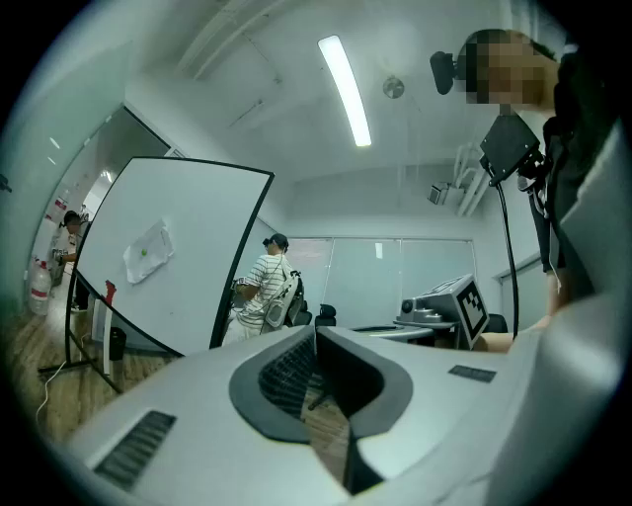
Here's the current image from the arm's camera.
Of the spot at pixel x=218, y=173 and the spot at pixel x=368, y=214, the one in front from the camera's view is the spot at pixel x=218, y=173.
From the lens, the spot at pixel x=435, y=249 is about 1.85 m away.
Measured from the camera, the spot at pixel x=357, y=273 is 2.23 m away.
